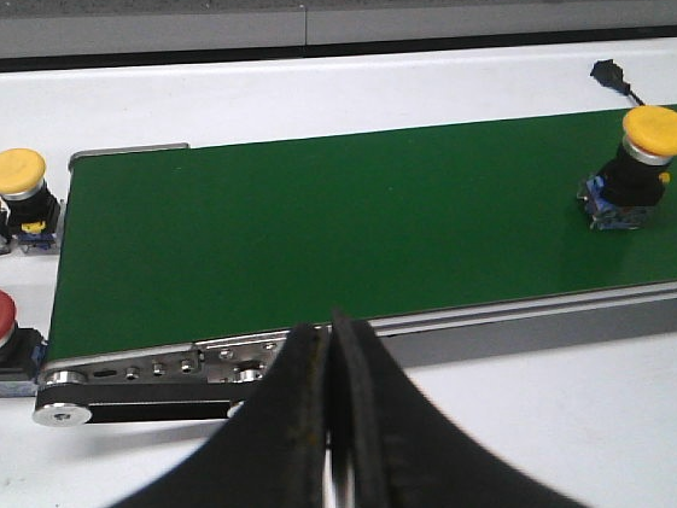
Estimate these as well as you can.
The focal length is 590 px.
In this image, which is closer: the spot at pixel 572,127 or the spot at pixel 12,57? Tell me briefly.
The spot at pixel 572,127 is in front.
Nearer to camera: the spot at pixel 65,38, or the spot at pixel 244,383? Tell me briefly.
The spot at pixel 244,383 is nearer.
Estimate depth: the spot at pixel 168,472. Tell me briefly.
Maybe 2.7 inches.
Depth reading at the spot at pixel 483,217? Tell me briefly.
Maybe 15.0 inches.
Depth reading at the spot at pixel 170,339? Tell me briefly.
Approximately 12.6 inches.
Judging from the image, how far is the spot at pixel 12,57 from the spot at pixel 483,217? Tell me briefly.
Approximately 18.0 inches.
